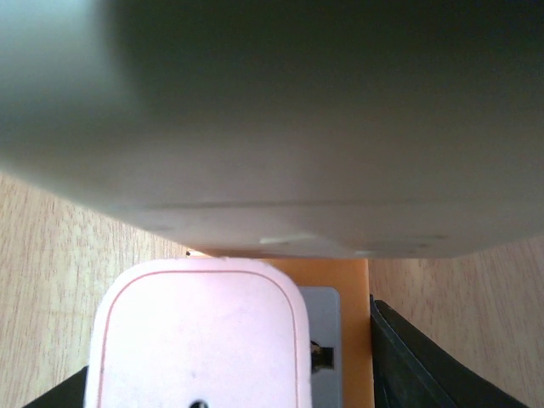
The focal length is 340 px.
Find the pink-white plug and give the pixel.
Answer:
(195,331)

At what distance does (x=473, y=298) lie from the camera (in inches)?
4.41

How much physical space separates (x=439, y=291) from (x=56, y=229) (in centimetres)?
14.2

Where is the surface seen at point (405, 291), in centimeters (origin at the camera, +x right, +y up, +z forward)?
(4.6, -3.1, 11.4)

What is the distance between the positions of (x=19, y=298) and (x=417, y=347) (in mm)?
133

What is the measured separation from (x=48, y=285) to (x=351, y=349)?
0.109m

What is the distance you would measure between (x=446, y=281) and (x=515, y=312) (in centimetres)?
2.3

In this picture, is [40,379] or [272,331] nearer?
[272,331]

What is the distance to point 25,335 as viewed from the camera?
11.7 centimetres

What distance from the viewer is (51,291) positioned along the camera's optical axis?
0.398 feet

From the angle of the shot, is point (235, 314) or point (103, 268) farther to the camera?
point (103, 268)

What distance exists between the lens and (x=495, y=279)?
11.4cm

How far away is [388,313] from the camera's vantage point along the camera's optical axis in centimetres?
8.1

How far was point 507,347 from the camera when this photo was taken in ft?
0.352

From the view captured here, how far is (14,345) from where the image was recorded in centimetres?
11.6

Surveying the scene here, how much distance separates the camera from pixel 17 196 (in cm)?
13.3

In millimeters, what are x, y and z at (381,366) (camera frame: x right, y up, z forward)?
(26, -38, 77)

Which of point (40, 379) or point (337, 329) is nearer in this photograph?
point (337, 329)
